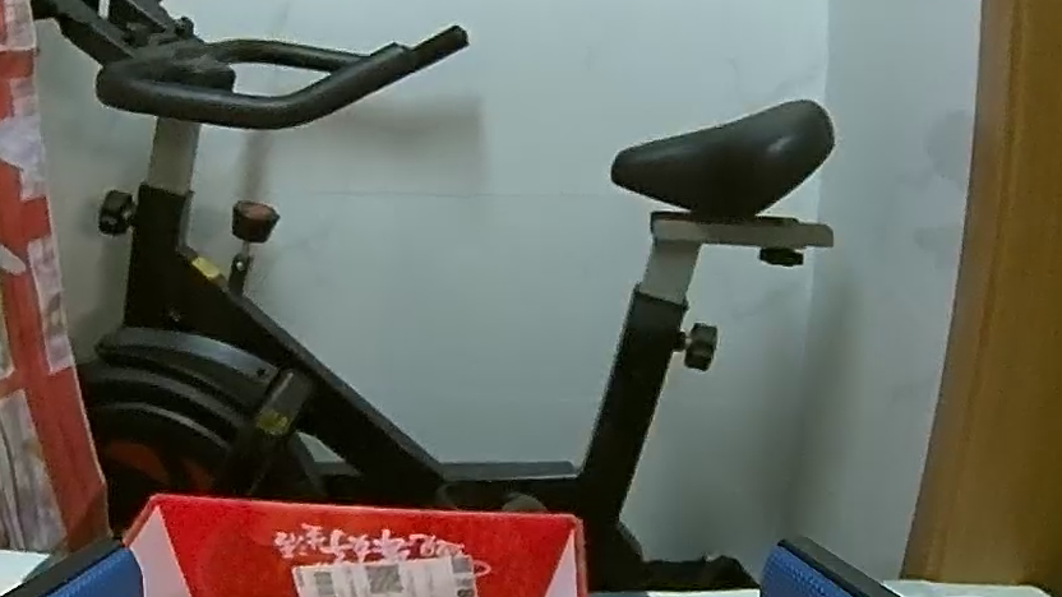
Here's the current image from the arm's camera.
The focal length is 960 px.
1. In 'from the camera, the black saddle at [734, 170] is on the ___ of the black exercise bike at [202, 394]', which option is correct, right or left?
Right.
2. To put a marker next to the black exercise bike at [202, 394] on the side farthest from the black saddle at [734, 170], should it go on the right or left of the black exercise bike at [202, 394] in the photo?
Left.
